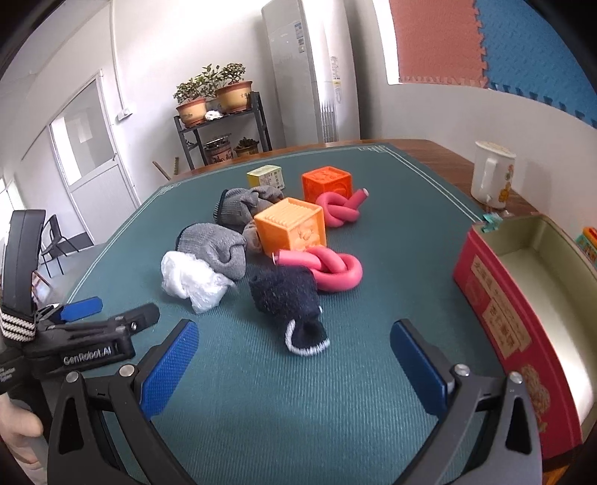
Camera-to-pixel x=424, y=260 range? Answer: I'd estimate 0.222 m.
What distance separates pixel x=237, y=400 from the camera? Answer: It's roughly 0.144 m from the lens.
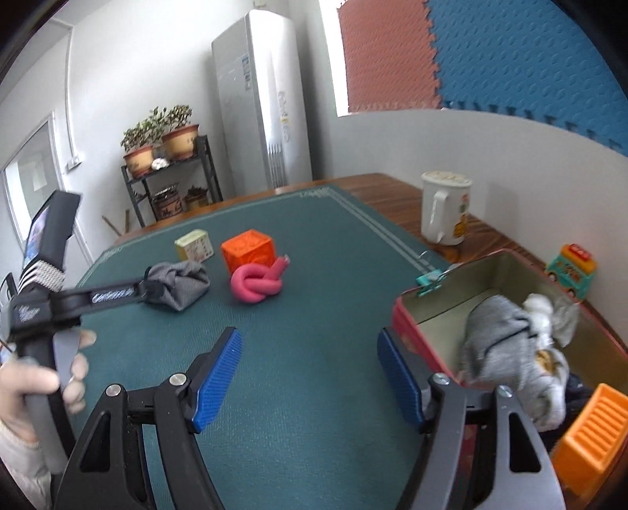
Camera-to-pixel x=361, y=431 range? Answer: I'd estimate 0.145 m.
What distance separates pixel x=271, y=370 from the camera? Answer: It's roughly 0.204 m from the lens.
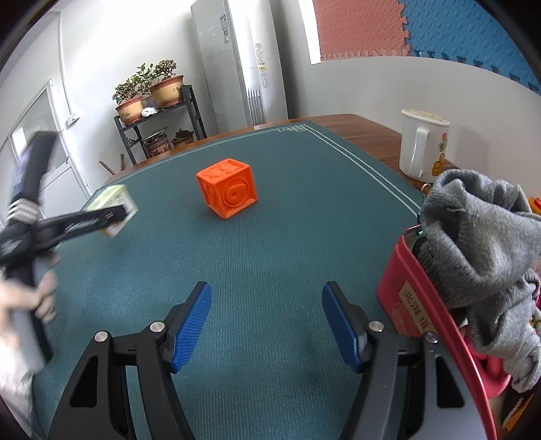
Camera-to-pixel x=135, y=288 range? Answer: I'd estimate 0.194 m.
What distance separates pixel x=402, y=376 from the camera? Answer: It's roughly 0.091 m from the lens.
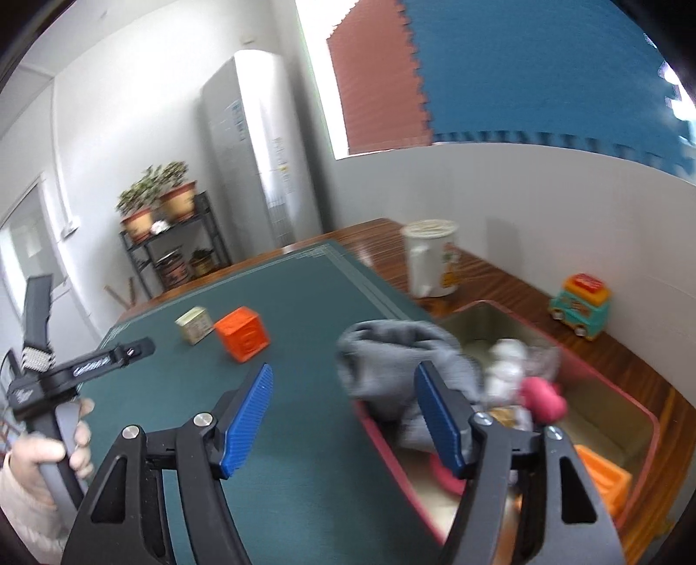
Camera-to-pixel x=214, y=207 range? Answer: I'd estimate 1.641 m.
What distance separates pixel x=219, y=248 from the camera? Answer: It's roughly 1.678 m from the lens.
